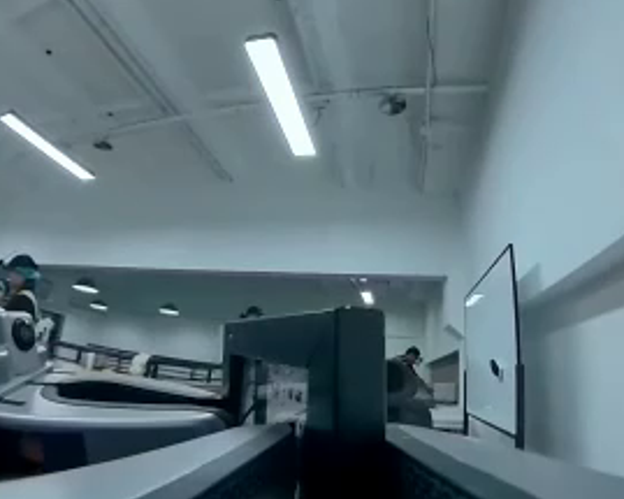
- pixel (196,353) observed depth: 185.5 in.
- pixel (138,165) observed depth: 160.2 in.
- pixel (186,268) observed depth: 151.5 in.
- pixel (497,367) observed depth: 60.6 in.
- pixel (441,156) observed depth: 117.7 in.
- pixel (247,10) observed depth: 82.5 in.
